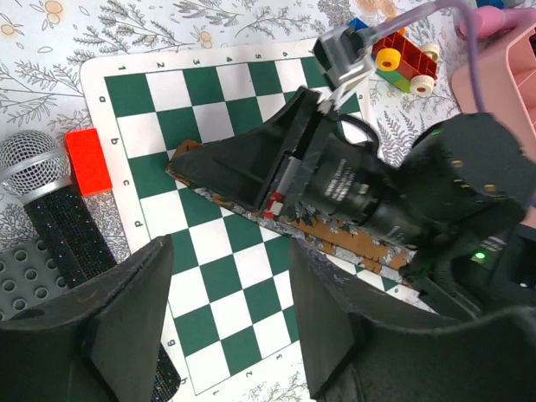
Laterally, the chessboard at (166, 98) lies away from the gripper tips by 0.06 metres to the left.
The distance between the camera and the chessboard at (166, 98) comes out to 0.35 metres.
